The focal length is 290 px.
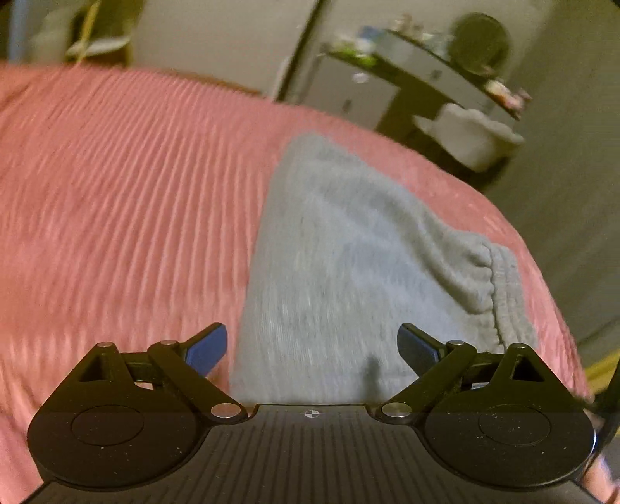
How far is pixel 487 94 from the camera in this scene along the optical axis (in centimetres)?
120.1

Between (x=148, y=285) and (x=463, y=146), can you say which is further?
(x=463, y=146)

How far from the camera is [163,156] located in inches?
10.86

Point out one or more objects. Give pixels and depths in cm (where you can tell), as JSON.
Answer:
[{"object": "pink ribbed bedspread", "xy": [116, 202], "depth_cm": 21.7}, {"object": "round mirror", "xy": [481, 43]}]

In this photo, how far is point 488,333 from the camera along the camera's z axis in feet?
0.90

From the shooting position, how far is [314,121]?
480mm

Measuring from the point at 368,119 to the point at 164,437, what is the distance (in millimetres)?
1545

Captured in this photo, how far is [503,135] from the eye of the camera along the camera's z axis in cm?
104.4

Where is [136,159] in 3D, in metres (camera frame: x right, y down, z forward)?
(-0.189, -0.105, 0.258)

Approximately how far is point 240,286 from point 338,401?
114 mm

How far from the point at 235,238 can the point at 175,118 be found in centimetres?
22.4

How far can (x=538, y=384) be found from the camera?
0.182 feet

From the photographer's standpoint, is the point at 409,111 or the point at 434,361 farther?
the point at 409,111

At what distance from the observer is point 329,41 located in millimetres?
1294

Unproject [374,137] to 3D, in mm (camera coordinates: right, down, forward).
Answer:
(128, -242, 542)

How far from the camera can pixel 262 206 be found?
277 millimetres

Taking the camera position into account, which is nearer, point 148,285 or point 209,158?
point 148,285

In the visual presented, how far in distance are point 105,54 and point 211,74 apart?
753 millimetres
